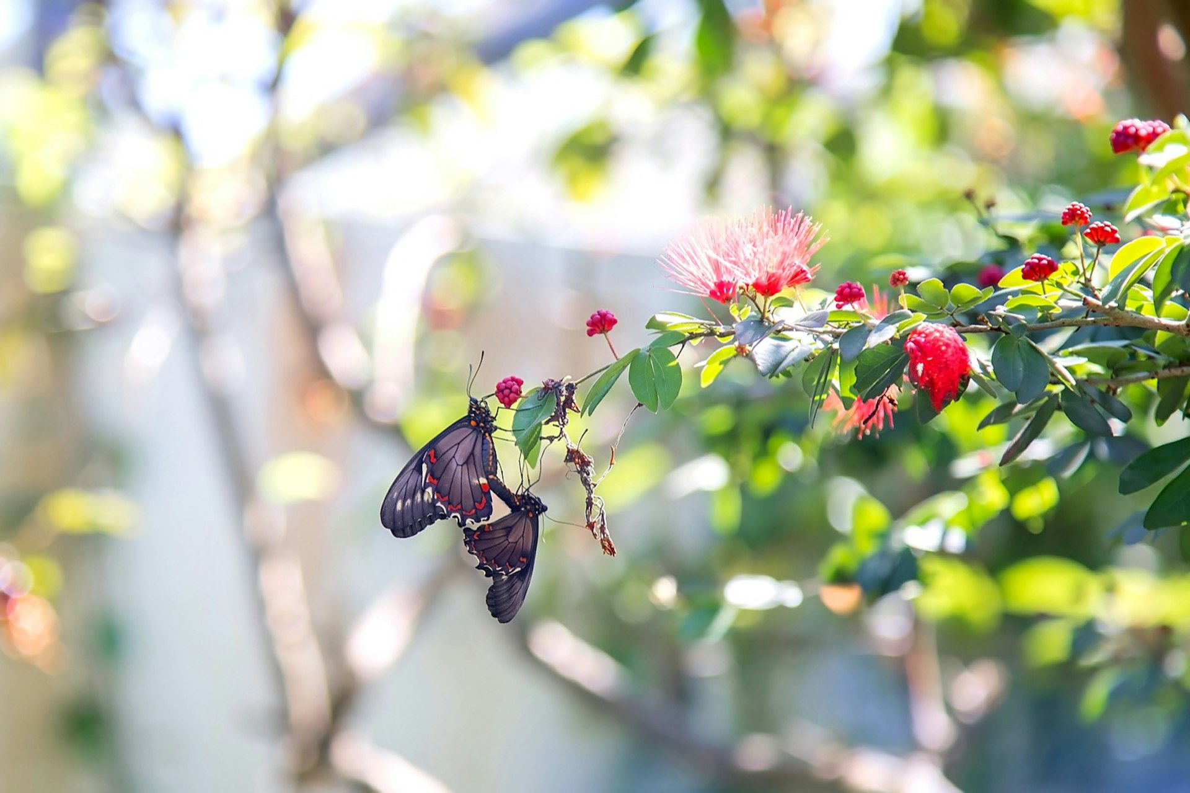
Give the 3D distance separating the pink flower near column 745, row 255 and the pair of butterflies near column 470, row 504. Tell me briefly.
About 103 mm apart.
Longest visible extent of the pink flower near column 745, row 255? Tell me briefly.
Maybe 46 mm.
